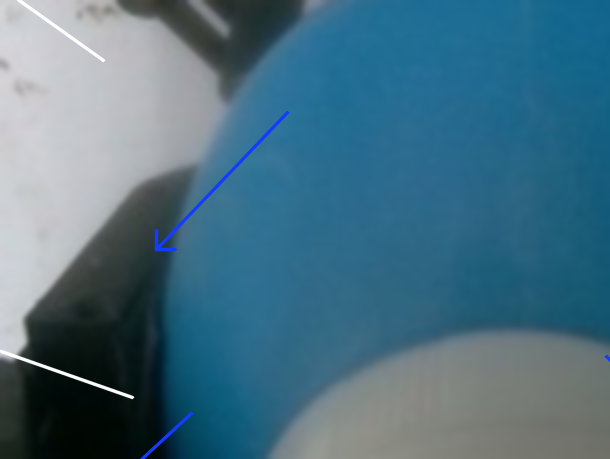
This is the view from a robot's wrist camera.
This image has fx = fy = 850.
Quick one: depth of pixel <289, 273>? Roughly 3 inches from the viewpoint.
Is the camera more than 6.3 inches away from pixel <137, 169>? yes
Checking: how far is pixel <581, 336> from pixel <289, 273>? About 1 inch apart.
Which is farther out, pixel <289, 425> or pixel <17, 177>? Pixel <17, 177> is deeper.
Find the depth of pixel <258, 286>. It's roughly 3 inches from the lens.
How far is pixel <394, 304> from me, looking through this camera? 3 inches, roughly.
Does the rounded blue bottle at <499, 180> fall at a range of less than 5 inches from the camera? yes
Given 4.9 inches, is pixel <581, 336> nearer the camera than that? yes
